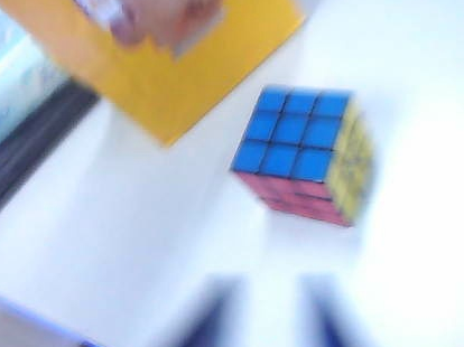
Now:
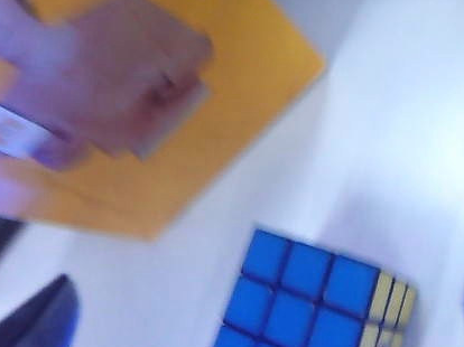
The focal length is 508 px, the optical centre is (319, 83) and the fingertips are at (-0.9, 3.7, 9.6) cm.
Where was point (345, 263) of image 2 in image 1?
[327, 94]
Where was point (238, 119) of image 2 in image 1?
[239, 50]
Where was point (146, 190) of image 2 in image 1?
[171, 92]
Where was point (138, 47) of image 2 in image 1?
out of view
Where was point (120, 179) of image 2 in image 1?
[158, 74]
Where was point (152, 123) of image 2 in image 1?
[186, 30]
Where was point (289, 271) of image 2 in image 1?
[289, 103]
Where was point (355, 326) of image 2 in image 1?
[335, 122]
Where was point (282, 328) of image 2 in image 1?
[286, 133]
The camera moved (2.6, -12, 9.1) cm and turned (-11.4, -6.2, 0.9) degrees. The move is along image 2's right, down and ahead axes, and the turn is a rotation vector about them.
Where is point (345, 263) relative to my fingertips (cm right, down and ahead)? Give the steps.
Same point in image 1: (327, 94)
Lens distortion: small
With the camera's turn undone = (327, 94) rotated by (11.4, 6.2, -0.9) degrees = (382, -9)
Parallax in y = -9 - 263 = -272 px
Pixels from centre = -9 - 83 = -92 px
Depth = (focal length * move down - pixels from centre * move ahead) / parallax = (508 * (-12) - (-92) * 9.1) / (-272) = (-6096 - (-837.2)) / (-272) = -5258.8 / (-272) = 19.3 cm
Right of the camera = (x - centre x) * depth / focal length = (345 - 319) * 19.3 / 508 = 1.0 cm
Down from the camera = (y - centre y) * depth / focal length = (263 - 83) * 19.3 / 508 = 6.8 cm
Offset = (right, down, depth) - fingertips = (1.0, 6.8, 19.3) - (-0.9, 3.7, 9.6) = (1.9, 3.1, 9.7) cm
Between the fingers? no
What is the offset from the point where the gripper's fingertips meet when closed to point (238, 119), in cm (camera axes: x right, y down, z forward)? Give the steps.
Same point in image 1: (239, 50)
Lens distortion: small
With the camera's turn undone = (239, 50) rotated by (11.4, 6.2, -0.9) degrees = (292, -52)
Parallax in y = -52 - 119 = -171 px
Pixels from centre = -52 - 83 = -135 px
Depth = (focal length * move down - pixels from centre * move ahead) / parallax = (508 * (-12) - (-135) * 9.1) / (-171) = (-6096 - (-1228.5)) / (-171) = -4867.5 / (-171) = 28.5 cm
Right of the camera = (x - centre x) * depth / focal length = (238 - 319) * 28.5 / 508 = -4.5 cm
Down from the camera = (y - centre y) * depth / focal length = (119 - 83) * 28.5 / 508 = 2.0 cm
Offset = (right, down, depth) - fingertips = (-4.5, 2.0, 28.5) - (-0.9, 3.7, 9.6) = (-3.6, -1.7, 18.9) cm
Between the fingers? no
